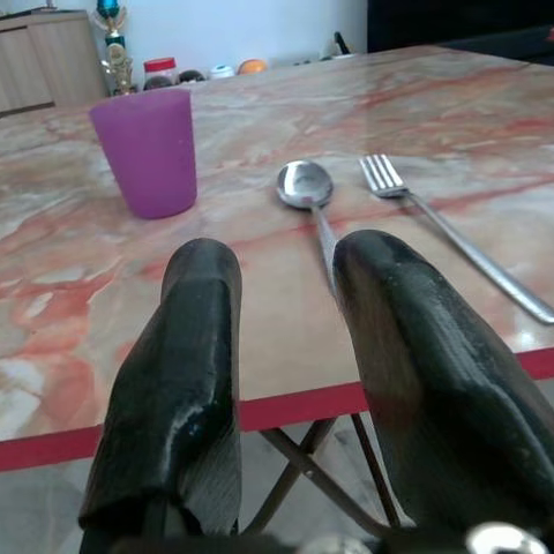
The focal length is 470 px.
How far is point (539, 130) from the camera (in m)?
0.42
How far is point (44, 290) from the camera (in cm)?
29.4
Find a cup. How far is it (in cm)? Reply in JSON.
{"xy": [161, 185], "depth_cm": 32.2}
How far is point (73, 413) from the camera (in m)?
0.20
